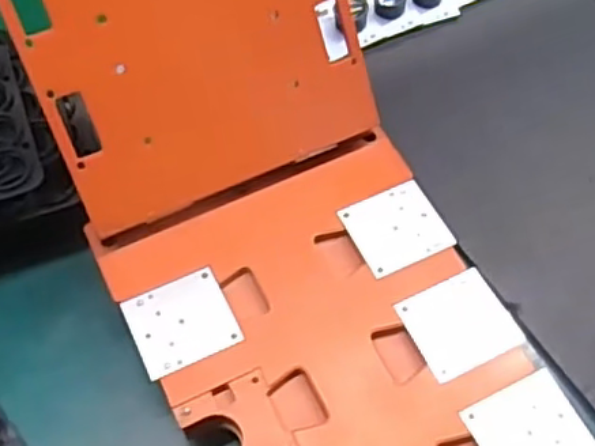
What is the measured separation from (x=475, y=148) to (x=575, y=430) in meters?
0.184

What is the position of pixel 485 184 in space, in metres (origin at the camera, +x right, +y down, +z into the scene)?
(0.110, -0.023, 0.458)

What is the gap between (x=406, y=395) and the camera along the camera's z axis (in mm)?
358

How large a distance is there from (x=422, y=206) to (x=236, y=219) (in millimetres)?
98

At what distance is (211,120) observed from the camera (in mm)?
390

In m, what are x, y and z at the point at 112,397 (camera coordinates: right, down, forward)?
(-0.094, 0.089, 0.399)

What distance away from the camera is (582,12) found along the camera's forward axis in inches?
20.68

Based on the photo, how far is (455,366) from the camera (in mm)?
363

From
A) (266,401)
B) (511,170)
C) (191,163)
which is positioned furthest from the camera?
(511,170)

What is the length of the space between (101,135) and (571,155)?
27.6 cm

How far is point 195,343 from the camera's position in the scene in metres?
0.373

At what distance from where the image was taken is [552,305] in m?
0.416

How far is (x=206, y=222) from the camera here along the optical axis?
40.8 cm

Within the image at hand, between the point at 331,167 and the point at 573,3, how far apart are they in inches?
9.26

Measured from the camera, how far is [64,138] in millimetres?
368

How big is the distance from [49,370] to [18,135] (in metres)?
0.121

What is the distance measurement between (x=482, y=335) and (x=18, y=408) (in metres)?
0.230

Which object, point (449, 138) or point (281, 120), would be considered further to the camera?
point (449, 138)

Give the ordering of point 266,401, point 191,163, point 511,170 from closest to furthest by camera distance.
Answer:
point 266,401, point 191,163, point 511,170

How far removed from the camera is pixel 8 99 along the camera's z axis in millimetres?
409

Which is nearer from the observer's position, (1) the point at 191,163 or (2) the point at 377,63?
(1) the point at 191,163

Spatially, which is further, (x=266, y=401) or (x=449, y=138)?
(x=449, y=138)

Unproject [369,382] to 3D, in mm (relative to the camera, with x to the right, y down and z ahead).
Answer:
(33, 74, 361)
